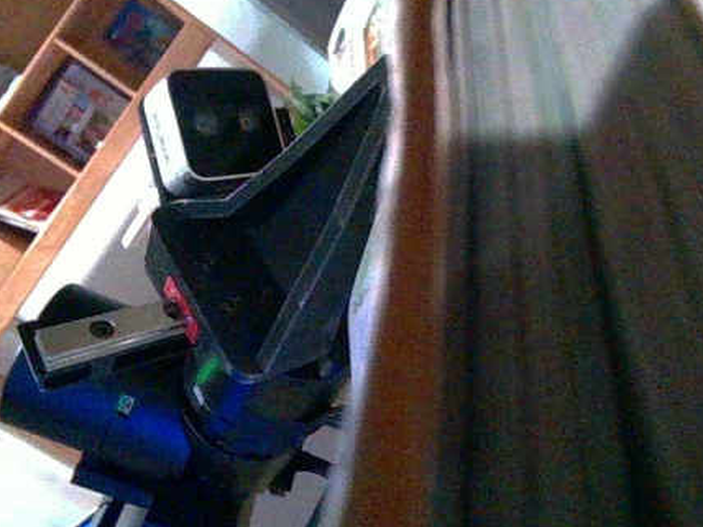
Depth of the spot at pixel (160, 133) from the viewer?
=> About 23.0 cm
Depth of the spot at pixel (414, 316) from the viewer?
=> About 6.2 cm
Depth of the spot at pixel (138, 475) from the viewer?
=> About 24.1 cm
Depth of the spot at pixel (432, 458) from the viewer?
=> About 6.4 cm
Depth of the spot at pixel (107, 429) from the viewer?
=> About 22.6 cm
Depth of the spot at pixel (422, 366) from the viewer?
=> About 6.1 cm
